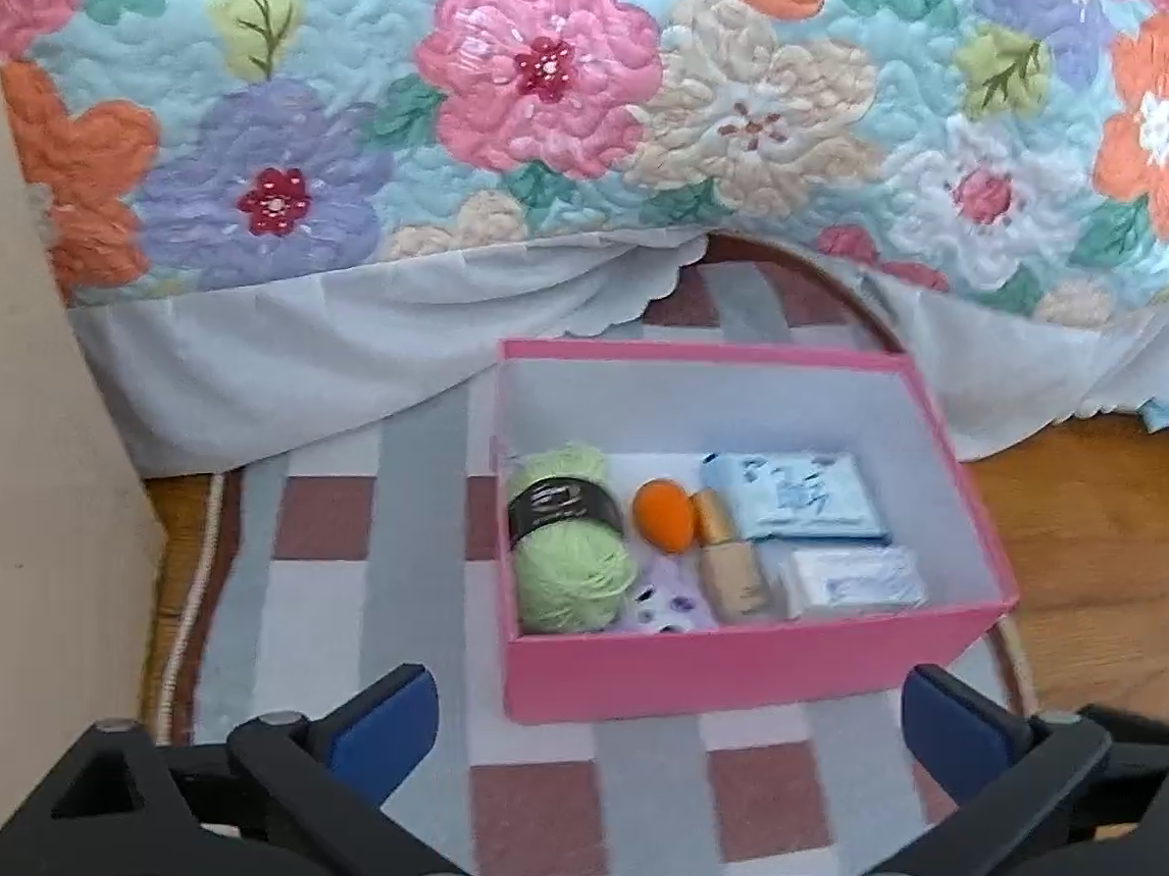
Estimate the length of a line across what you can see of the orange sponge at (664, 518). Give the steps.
True size ≈ 4.9 cm
Edge pixels: (657, 480), (672, 554)
Size in the image = √((672 - 657)² + (554 - 480)²) = 76 px
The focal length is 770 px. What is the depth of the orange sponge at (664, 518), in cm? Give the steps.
Distance from the camera = focal length × true size / size in the image = 770 × 4.9 / 76 = 49.6 cm
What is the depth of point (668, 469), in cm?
55.8
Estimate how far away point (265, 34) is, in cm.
31.5
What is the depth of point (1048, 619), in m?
0.556
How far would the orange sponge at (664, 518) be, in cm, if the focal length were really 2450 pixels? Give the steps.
Distance from the camera = focal length × true size / size in the image = 2450 × 4.9 / 76 = 158.0 cm
